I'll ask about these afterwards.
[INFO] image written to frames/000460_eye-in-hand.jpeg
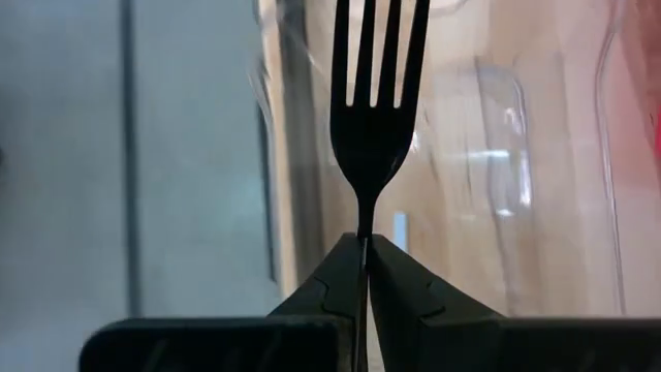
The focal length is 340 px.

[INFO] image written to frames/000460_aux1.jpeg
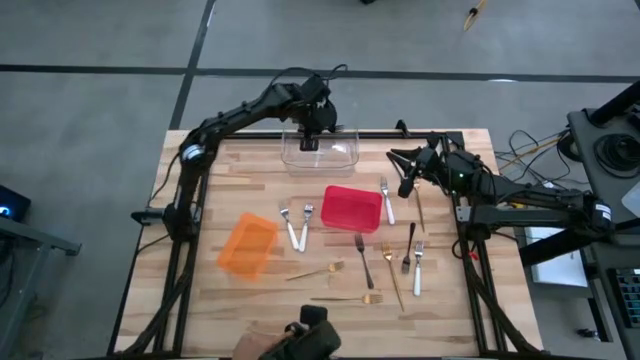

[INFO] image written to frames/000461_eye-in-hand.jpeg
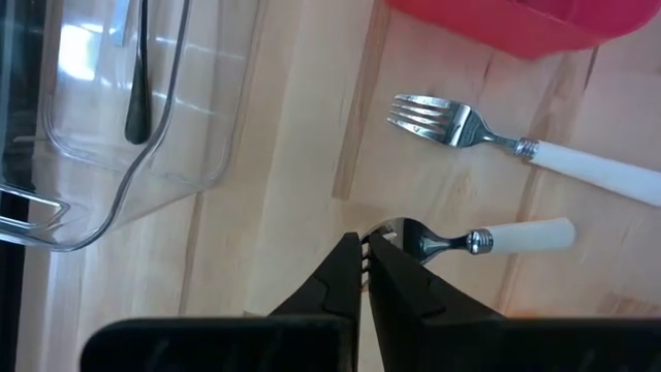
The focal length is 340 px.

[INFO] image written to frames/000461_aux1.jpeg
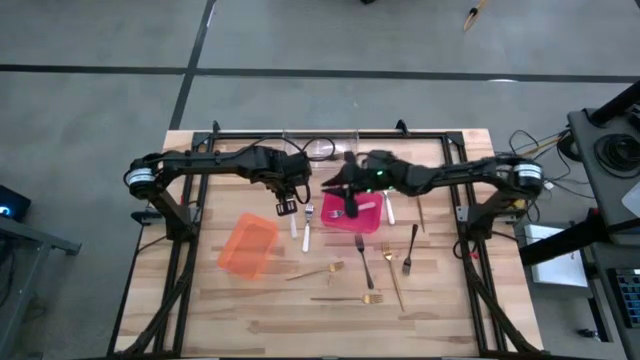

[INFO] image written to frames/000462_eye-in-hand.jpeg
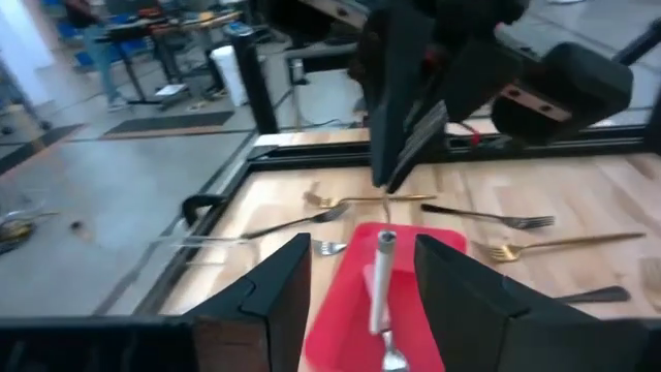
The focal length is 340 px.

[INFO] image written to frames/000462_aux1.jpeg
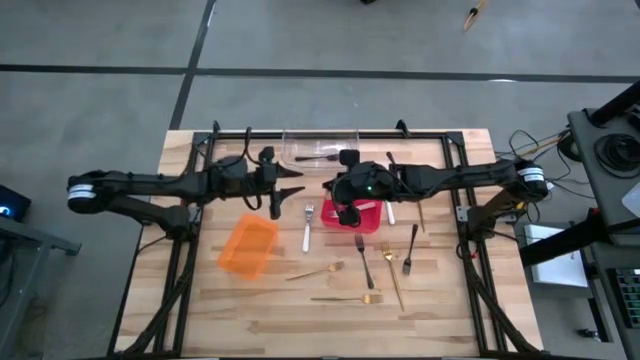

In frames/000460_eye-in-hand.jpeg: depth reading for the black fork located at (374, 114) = 9 cm
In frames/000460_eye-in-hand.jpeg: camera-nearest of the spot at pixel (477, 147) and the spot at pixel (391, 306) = the spot at pixel (391, 306)
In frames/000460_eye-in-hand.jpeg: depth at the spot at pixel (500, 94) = 24 cm
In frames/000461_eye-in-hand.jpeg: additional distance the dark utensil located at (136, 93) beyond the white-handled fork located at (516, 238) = 4 cm
